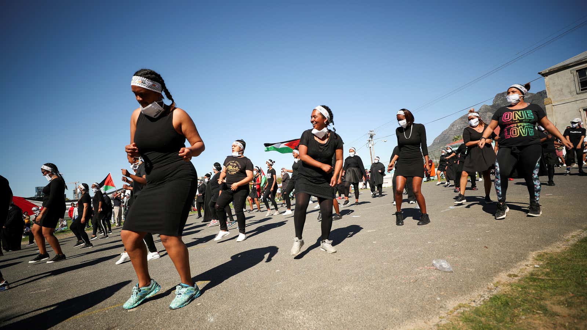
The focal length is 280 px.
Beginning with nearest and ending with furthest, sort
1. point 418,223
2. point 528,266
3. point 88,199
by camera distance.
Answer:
point 528,266 < point 418,223 < point 88,199

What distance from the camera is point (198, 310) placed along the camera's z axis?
2.51 metres

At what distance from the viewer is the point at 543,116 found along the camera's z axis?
445cm

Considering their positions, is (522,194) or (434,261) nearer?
(434,261)

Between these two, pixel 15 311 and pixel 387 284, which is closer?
pixel 387 284

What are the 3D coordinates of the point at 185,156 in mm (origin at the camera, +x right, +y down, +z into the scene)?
(-997, -83, 2545)

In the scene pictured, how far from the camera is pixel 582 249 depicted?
264cm

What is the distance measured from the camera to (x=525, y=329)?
160 cm

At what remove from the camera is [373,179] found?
13086 mm

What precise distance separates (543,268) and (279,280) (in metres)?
2.43

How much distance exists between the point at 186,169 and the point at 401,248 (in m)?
2.83

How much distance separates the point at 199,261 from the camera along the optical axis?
4.61 m

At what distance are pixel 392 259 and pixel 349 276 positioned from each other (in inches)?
26.9

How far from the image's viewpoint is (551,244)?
118 inches

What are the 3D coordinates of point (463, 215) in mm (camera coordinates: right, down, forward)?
(3291, 971, 5348)

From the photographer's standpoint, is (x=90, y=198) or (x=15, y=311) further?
(x=90, y=198)

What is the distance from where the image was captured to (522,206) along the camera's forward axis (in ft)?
17.9

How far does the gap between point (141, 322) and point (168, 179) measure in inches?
49.7

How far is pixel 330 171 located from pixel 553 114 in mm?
35254

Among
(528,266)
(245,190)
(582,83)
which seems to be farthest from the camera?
(582,83)

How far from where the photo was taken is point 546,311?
1.75m

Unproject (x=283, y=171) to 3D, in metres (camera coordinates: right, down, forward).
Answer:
(-0.59, 0.40, 16.06)

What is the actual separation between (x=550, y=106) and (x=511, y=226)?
110 feet
